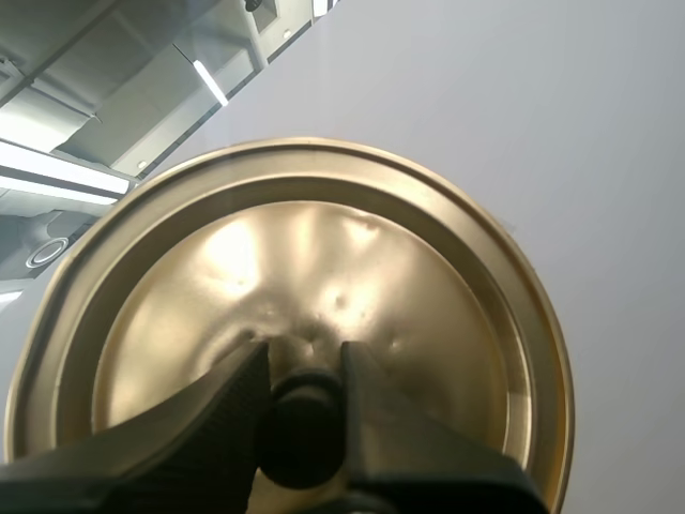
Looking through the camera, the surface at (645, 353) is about 30.0 cm away.
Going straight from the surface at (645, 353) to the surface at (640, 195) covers 13.0 cm.
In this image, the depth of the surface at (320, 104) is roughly 38.3 cm.
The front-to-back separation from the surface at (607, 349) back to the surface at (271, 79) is 9.2 cm.
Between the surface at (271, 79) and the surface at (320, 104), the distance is 5.7 cm.
